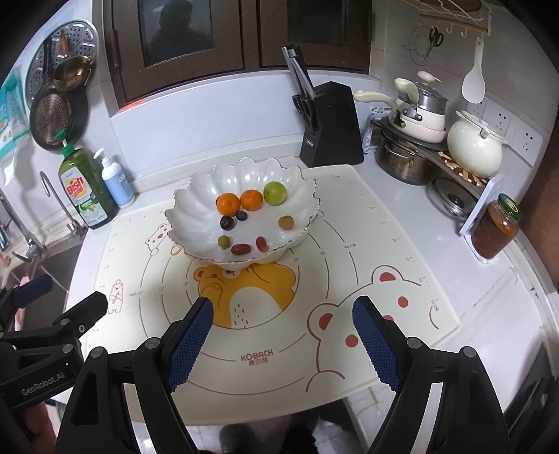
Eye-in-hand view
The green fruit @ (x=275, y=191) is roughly 48 mm across.
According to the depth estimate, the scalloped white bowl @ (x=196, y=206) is 427 mm from the camera.
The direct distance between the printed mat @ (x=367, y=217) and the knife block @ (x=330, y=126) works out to 232 mm.
